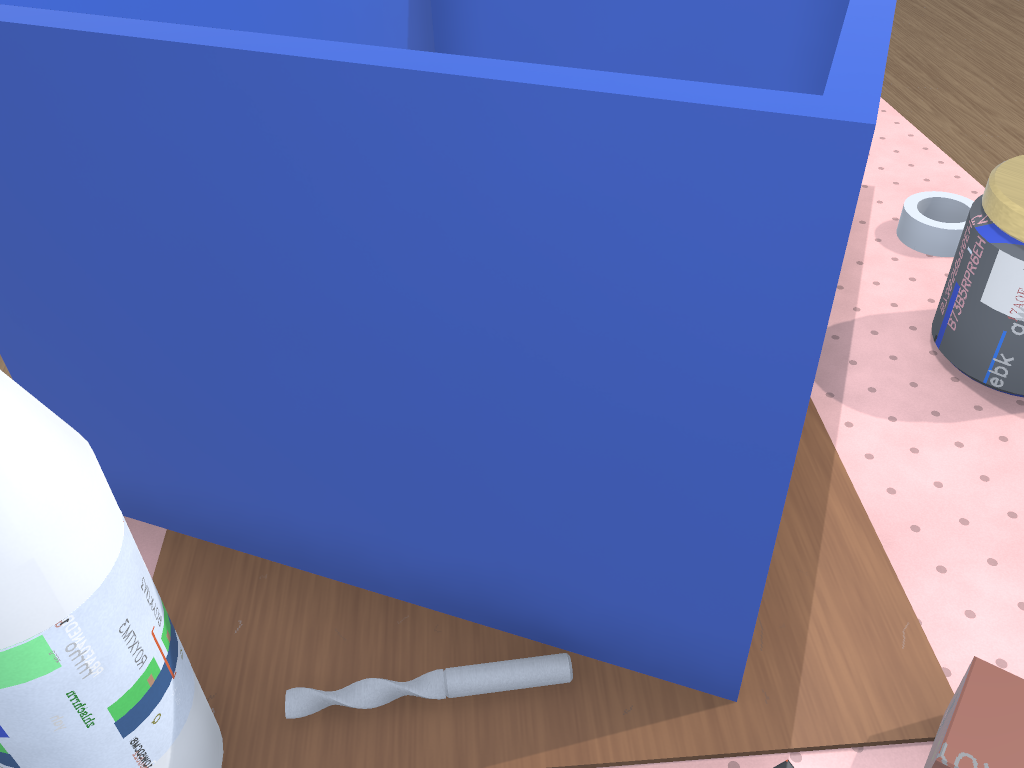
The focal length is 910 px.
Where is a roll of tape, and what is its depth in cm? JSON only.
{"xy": [929, 230], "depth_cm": 54.5}
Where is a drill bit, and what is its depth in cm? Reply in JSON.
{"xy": [436, 684], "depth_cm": 32.9}
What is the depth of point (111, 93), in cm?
25.5
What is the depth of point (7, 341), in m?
0.35
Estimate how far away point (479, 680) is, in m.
0.33
